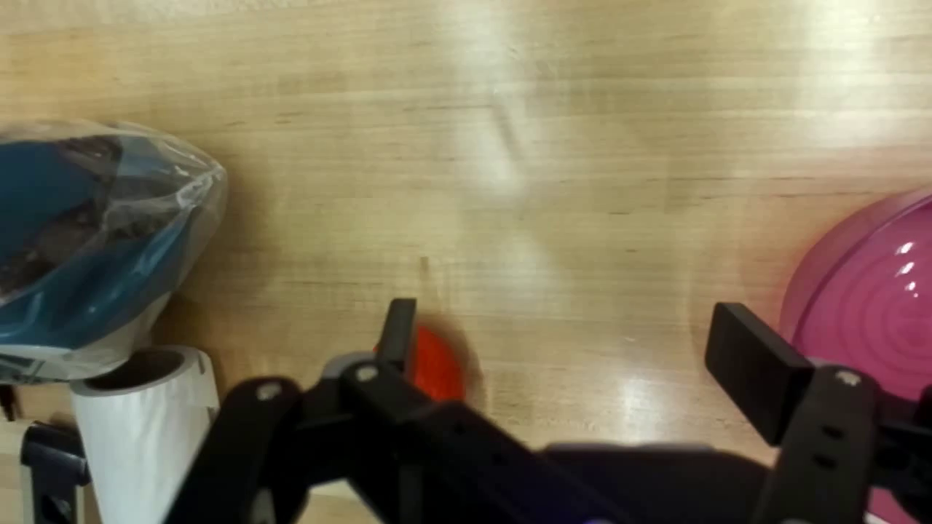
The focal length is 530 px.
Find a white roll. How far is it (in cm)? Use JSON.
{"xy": [149, 430], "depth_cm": 24.8}
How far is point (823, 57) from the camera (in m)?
0.185
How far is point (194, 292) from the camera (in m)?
0.274
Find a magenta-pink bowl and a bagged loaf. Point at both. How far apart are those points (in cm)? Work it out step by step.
Magenta-pink bowl: at (874, 306), depth ~ 19.8 cm
Bagged loaf: at (95, 240), depth ~ 18.9 cm
Offset across the image ~ 28.3 cm
Depth offset = 19.8 - 18.9 = 0.9 cm
Straight-line distance = sqrt(offset across the image**2 + depth offset**2) = sqrt(28.3**2 + 0.9**2) = 28.3 cm
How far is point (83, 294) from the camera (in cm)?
18.8
